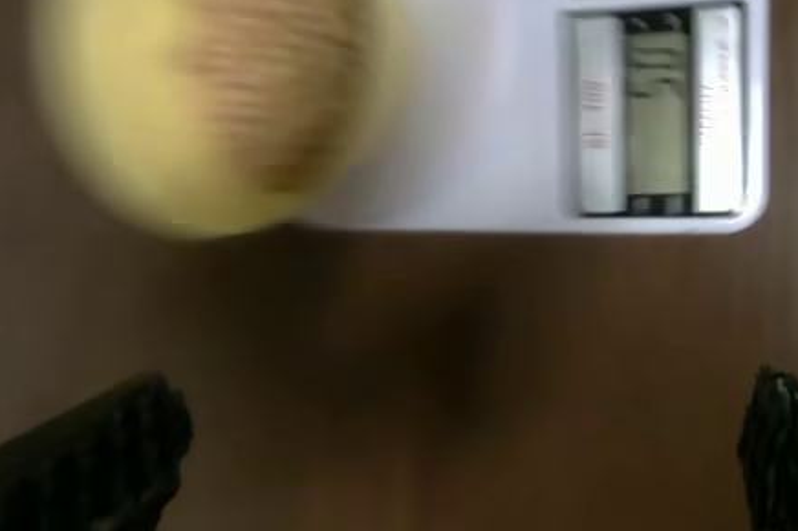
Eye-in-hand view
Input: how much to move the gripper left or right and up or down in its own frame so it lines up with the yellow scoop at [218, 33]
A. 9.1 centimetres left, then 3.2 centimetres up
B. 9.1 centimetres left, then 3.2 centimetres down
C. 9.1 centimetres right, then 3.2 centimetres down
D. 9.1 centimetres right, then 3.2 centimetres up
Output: A
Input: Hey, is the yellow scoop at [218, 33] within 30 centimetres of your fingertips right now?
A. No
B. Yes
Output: B
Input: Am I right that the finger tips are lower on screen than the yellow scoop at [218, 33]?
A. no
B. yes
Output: B
